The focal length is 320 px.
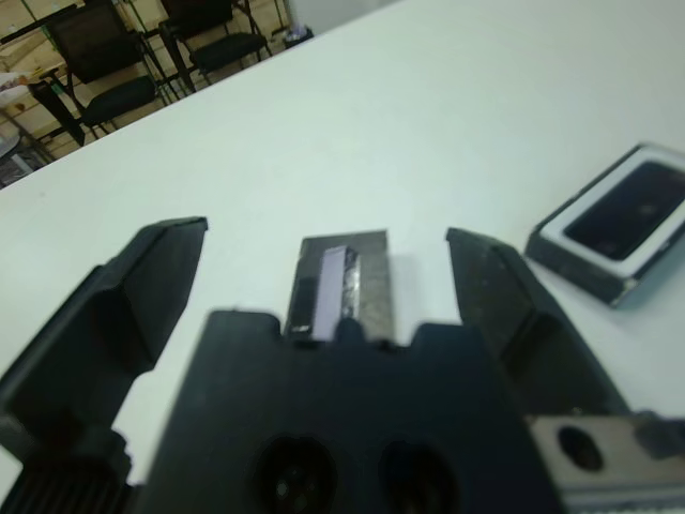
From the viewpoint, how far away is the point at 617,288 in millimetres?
146

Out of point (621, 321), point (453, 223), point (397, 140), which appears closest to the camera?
point (621, 321)

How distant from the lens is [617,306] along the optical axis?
15.4cm

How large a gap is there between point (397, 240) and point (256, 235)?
0.117 m

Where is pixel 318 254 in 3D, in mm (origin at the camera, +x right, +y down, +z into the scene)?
(-5, -3, 194)

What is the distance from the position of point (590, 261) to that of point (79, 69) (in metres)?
2.684

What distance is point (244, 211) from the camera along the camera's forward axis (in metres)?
0.292

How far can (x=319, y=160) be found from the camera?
31.5 cm

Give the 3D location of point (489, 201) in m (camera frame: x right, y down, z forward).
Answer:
(0.114, -0.040, 0.220)

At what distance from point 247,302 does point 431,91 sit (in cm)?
30.0

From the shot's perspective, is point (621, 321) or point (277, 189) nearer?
point (621, 321)

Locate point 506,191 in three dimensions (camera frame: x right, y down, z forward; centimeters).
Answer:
(12.7, -4.8, 22.2)

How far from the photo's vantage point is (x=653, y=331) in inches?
5.61

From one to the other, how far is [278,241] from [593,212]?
0.201 m

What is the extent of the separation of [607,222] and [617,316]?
49 mm

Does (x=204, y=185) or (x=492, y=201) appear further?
(x=204, y=185)

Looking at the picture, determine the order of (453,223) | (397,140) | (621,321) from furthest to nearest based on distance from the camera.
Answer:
(397,140) → (453,223) → (621,321)

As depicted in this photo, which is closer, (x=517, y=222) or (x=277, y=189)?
(x=517, y=222)

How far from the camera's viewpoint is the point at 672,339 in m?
0.137

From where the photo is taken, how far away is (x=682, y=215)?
0.152 meters

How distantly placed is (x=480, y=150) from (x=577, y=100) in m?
0.103

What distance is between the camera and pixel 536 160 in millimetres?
234

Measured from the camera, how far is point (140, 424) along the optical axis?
0.595 ft
